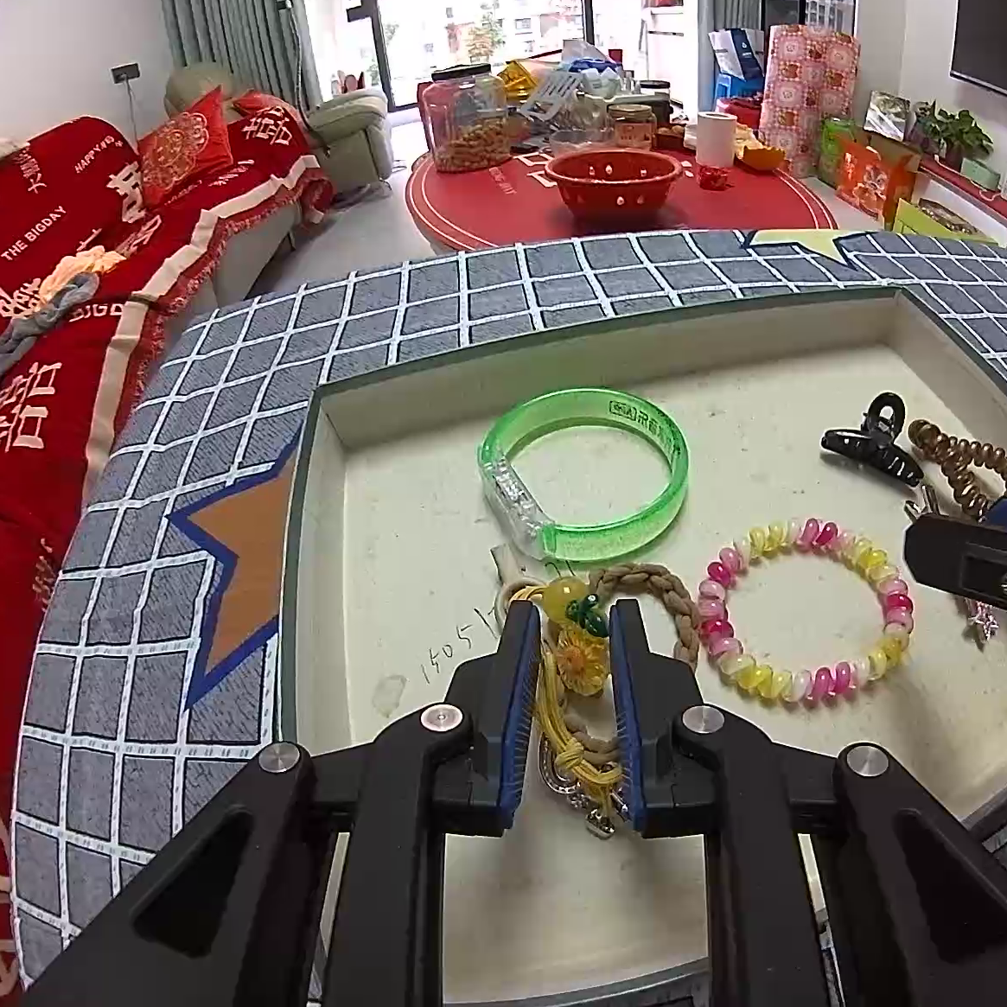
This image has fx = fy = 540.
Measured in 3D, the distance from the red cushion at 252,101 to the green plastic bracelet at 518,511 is 261 centimetres.
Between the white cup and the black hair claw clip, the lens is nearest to the black hair claw clip.
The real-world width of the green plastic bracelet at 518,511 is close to 7 centimetres.
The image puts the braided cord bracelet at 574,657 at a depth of 13 centimetres.
